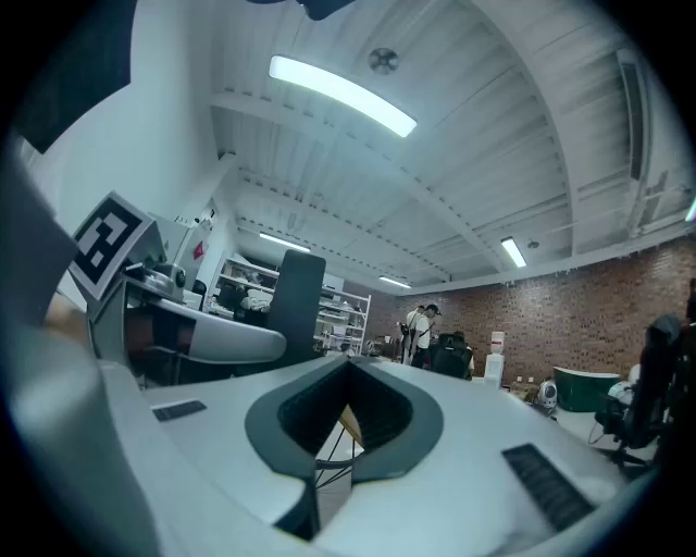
Input: Please give distance of the surface at (262, 288) from the surface at (212, 188). (Unit: m) Roughly is fine.
Output: Approx. 2.4 m.
Input: Tell me how far into the scene the surface at (237, 309) sits, measured from the camera. (Unit: m) Roughly is fine.
Output: Approx. 1.8 m.
Input: Estimate how far from the lens the surface at (482, 294) is. (Unit: m) Roughly is fine.
Output: Approx. 3.6 m.
Input: Estimate the real-world distance between the surface at (361, 220) and the surface at (237, 309). (Unit: m) Roughly is fine.
Output: Approx. 2.6 m.
